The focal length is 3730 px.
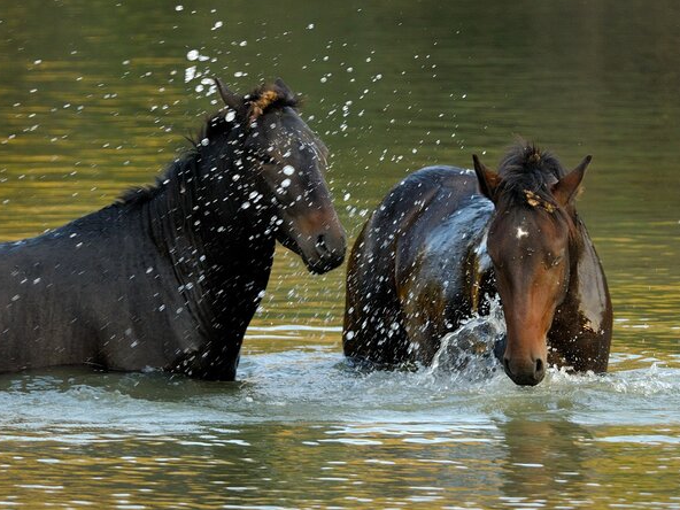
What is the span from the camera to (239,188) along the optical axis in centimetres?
2122

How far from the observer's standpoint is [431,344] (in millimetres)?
21654

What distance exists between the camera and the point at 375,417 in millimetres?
20062

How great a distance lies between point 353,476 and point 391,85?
4142 centimetres

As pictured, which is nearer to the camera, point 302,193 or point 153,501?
point 153,501

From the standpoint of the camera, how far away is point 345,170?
4150 cm

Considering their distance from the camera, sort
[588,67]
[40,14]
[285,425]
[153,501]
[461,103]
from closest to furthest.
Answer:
[153,501] < [285,425] < [461,103] < [588,67] < [40,14]

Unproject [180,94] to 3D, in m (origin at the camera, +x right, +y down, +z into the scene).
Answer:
(-2.38, -2.40, 55.82)

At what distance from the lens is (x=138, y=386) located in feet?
68.3

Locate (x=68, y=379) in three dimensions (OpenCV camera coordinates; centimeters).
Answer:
(-152, 70, 2088)

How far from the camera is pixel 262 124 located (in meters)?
21.0

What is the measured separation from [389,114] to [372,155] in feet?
26.4

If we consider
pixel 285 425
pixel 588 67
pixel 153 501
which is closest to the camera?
pixel 153 501

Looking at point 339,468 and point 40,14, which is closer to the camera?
point 339,468

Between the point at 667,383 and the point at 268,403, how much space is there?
2.45m

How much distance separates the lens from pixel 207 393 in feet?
69.1

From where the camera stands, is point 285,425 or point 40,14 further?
point 40,14

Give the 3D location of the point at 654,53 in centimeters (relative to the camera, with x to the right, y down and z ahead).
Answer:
(572, -367, 6791)

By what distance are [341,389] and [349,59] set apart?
4425 cm

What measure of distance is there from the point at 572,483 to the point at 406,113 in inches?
1367

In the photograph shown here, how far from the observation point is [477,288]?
67.1 feet

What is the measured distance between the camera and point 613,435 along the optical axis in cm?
1915

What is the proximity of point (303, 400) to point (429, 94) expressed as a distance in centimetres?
3477
